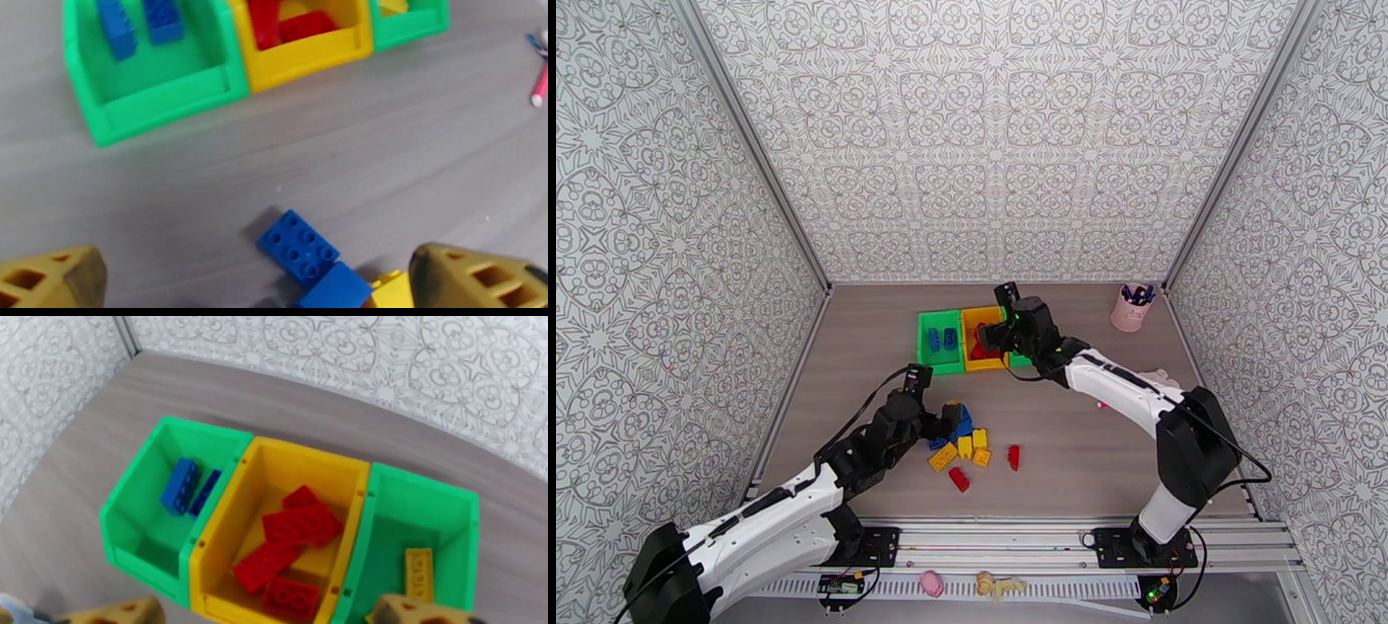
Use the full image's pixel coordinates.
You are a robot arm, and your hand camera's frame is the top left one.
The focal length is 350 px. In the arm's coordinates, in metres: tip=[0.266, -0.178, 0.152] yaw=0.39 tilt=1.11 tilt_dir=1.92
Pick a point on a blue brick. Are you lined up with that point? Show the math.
Blue brick: pixel (300, 247)
Going straight down, the gripper lands at: (230, 301)
Error right in the image ≈ 0.044 m
Error up in the image ≈ 0.035 m
Image right, in the arm's axes = (cos(yaw), sin(yaw)) = (cos(0.39), sin(0.39)) = (0.925, 0.380)
Image up, in the arm's axes = (-sin(yaw), cos(yaw)) = (-0.380, 0.925)
Move = error right · image right + error up · image up = 0.044 · (0.925, 0.380) + 0.035 · (-0.380, 0.925) = (0.027, 0.049) m
New position = tip + move = (0.266, -0.178) + (0.027, 0.049) = (0.293, -0.129) m
Length of the move = √(0.027² + 0.049²) = 0.056 m
Lined up (within 0.02 m)? 0.056 ≥ 0.02, so no
